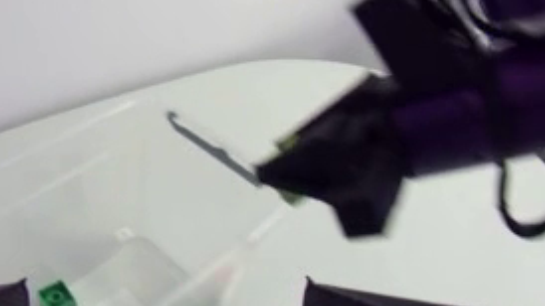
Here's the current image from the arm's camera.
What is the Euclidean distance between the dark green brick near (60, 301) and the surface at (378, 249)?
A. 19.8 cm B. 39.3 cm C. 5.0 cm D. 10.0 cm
B.
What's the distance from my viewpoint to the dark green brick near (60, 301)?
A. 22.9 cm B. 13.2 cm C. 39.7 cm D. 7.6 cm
C.
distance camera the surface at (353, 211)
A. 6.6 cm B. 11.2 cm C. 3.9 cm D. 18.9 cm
D.
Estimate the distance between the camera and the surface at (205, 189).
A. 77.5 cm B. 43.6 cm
B.
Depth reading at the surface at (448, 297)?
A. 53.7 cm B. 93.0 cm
A.
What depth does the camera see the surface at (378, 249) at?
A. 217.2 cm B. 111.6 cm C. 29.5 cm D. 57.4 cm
D.
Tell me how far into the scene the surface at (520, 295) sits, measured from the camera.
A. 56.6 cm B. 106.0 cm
A.
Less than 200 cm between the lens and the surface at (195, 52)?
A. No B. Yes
B.
